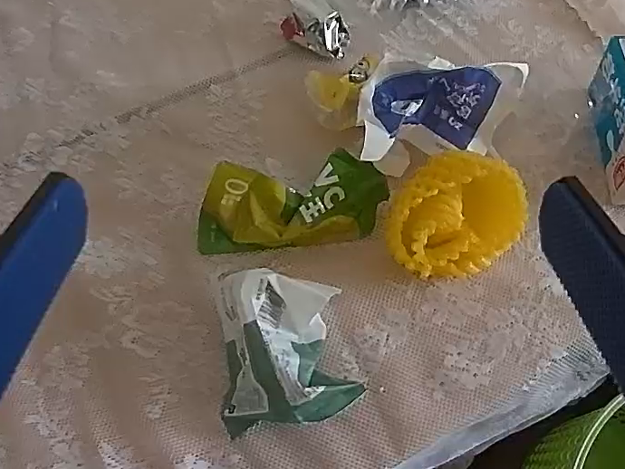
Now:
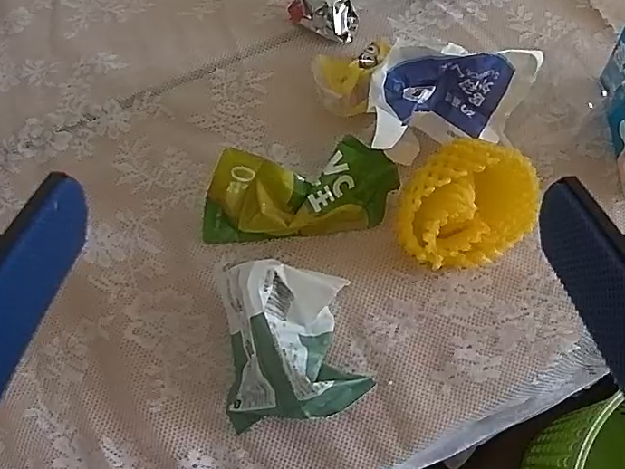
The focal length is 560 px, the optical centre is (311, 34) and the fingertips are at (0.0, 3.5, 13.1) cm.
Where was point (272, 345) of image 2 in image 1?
[265, 351]
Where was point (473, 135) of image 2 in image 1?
[461, 147]
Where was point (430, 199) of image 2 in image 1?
[418, 210]
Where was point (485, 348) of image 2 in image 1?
[475, 355]
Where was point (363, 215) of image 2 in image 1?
[354, 226]
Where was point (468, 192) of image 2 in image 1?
[456, 203]
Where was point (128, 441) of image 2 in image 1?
[127, 447]
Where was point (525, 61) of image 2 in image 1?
[511, 73]
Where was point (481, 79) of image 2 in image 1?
[468, 92]
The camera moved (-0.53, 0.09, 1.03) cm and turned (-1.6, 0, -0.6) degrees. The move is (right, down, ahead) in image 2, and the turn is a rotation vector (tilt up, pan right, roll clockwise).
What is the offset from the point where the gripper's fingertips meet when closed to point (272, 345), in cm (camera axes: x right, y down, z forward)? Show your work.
Same point in image 1: (265, 351)
Lens distortion: too large to triangulate
Depth ≈ 24.2 cm
Right of the camera ≈ -1.9 cm
Down from the camera ≈ 15.2 cm
Offset = (right, down, depth) − fingertips = (-1.9, 15.2, 24.2) − (0.0, 3.5, 13.1) = (-1.9, 11.7, 11.1) cm
Between the fingers? no
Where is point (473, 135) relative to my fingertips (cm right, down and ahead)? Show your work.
Same point in image 1: (461, 147)
Lens distortion: small
Without the rotation = (461, 147) rotated by (1.6, 0, 0.6) degrees = (459, 132)
Shift in x = 459 − 473 = -14 px
Pixels from centre = 459 − 311 = 148 px
Depth = (focal length × move right − pixels from centre × move ahead) / shift = (560 × (-0.53) − 148 × 1.03) / (-14) = (-296.8 − 152.44) / (-14) = -449.24 / (-14) = 32.1 cm
Right of the camera ≈ 9.7 cm
Down from the camera ≈ 6.0 cm
Offset = (right, down, depth) − fingertips = (9.7, 6.0, 32.1) − (0.0, 3.5, 13.1) = (9.7, 2.5, 19.0) cm
Between the fingers? no
